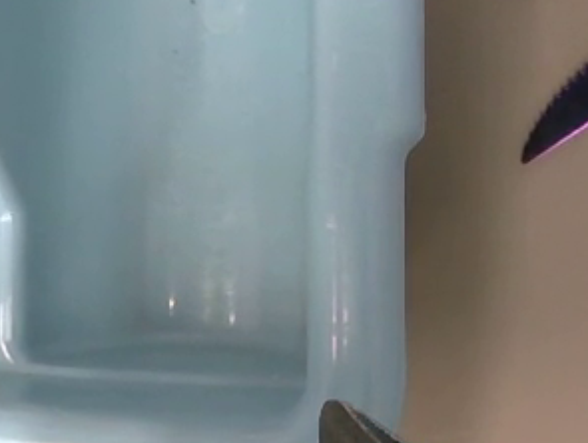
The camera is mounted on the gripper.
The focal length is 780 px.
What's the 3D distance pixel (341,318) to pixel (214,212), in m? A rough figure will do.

0.12

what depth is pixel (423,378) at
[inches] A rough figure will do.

10

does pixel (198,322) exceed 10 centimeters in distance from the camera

yes

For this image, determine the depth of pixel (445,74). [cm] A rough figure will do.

26

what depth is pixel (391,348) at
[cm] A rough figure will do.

17

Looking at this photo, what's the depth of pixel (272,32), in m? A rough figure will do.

0.28

